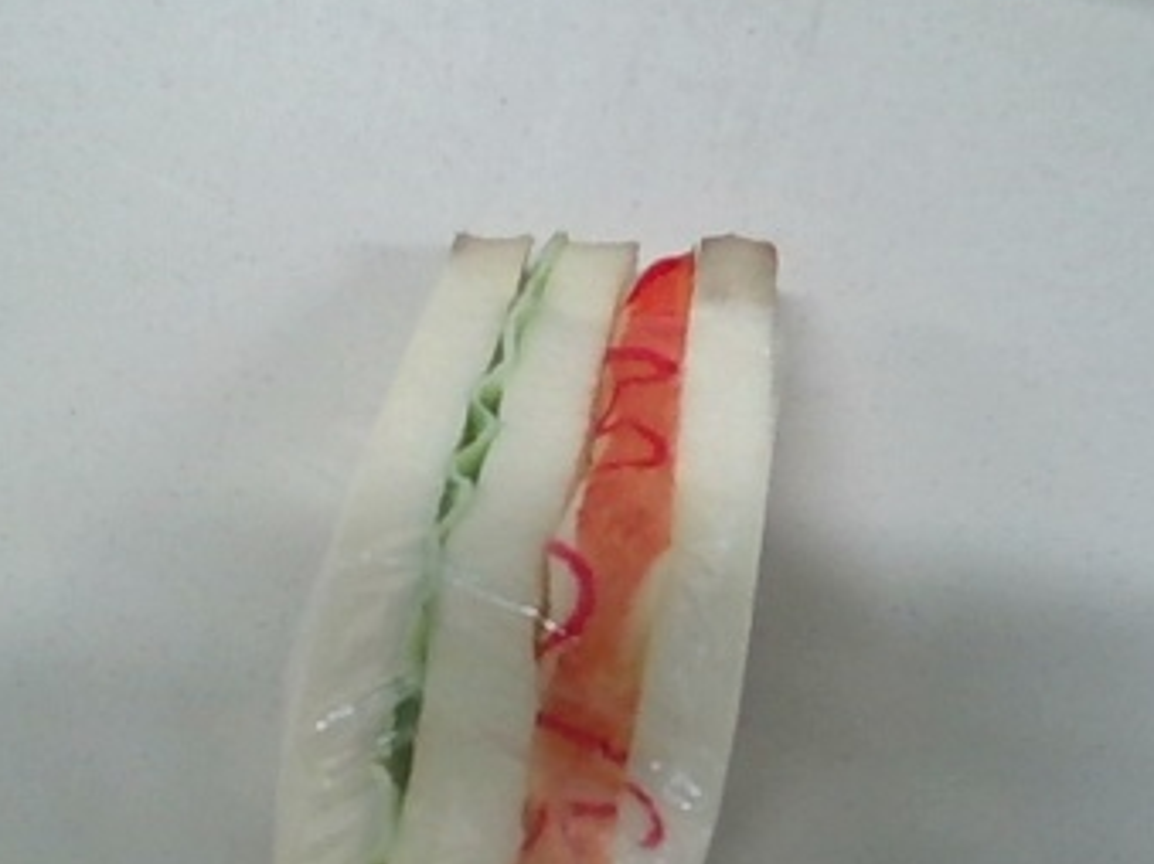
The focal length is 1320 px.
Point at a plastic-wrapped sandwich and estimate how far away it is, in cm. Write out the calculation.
Pixel: (519, 671)
Endpoints: (286, 741), (713, 812)
Span in the image = √((713 - 286)² + (812 - 741)²) = 433 px
Actual span ≈ 4.8 cm
Depth = focal length · actual span / span in the image = 1320 · 4.8 / 433 = 14.6 cm
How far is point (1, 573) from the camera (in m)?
0.22
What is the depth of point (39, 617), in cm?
22.3
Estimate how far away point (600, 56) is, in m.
0.20
